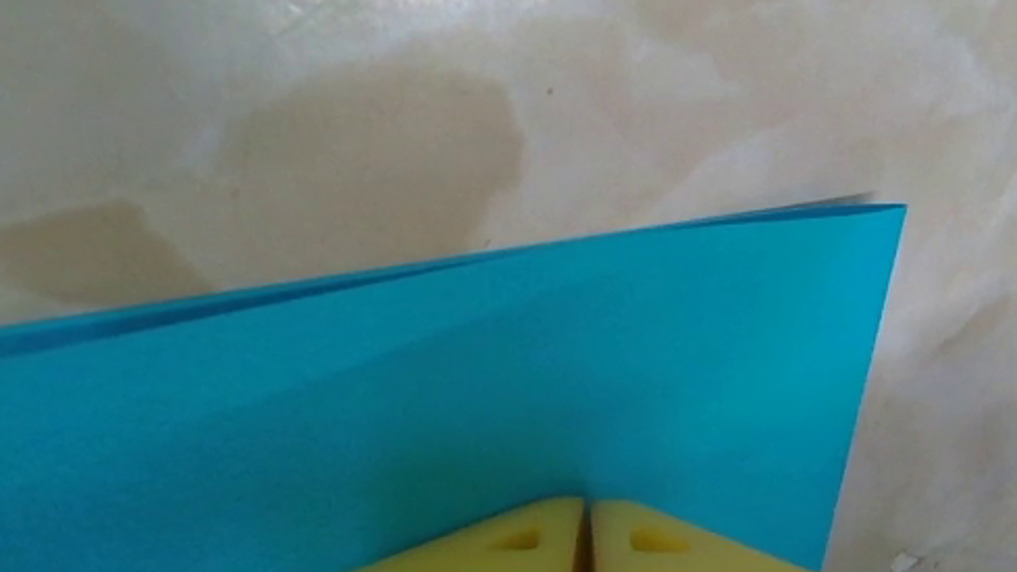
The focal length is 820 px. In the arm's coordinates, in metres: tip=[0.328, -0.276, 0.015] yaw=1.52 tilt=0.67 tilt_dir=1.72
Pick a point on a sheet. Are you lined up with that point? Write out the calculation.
Sheet: at (448, 381)
Spot straight below the gripper: (580, 535)
Gap right in the image ≈ -0.016 m
Gap up in the image ≈ 0.025 m
Image right, in the arm's axes = (cos(yaw), sin(yaw)) = (cos(1.52), sin(1.52)) = (0.051, 0.999)
Image up, in the arm's axes = (-sin(yaw), cos(yaw)) = (-0.999, 0.051)
Move = gap right × image right + gap up × image up = -0.016 × (0.051, 0.999) + 0.025 × (-0.999, 0.051) = (-0.026, -0.015) m
New position = tip + move = (0.328, -0.276) + (-0.026, -0.015) = (0.302, -0.291) m
Length of the move = √((-0.026)² + (-0.015)²) = 0.030 m
Lined up (within 0.02 m)? 0.030 ≥ 0.02, so no
